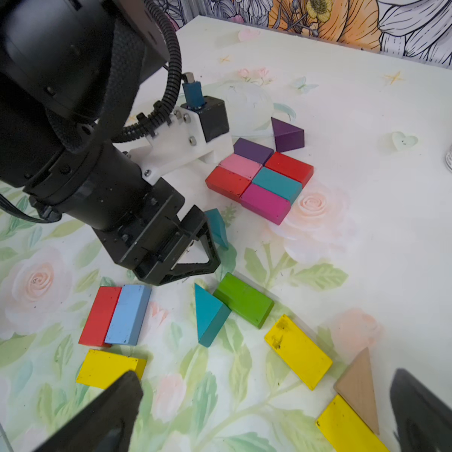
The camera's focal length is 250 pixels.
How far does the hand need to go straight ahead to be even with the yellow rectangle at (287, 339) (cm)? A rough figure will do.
around 11 centimeters
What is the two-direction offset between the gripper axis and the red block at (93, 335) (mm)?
left: 180 millimeters / down: 117 millimeters
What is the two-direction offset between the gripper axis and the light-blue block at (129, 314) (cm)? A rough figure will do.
left: 15 centimeters / down: 10 centimeters
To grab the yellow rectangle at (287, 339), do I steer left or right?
right
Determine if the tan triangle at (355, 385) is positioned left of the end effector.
no
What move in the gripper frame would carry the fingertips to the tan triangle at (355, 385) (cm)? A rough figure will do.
right: 7 centimeters / down: 10 centimeters / forward: 7 centimeters
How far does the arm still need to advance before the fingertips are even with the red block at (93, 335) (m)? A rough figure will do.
around 0.13 meters
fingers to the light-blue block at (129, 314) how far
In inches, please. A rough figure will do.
around 9 inches
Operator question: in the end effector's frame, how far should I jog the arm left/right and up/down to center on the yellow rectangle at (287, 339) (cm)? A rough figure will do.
right: 2 centimeters / down: 10 centimeters
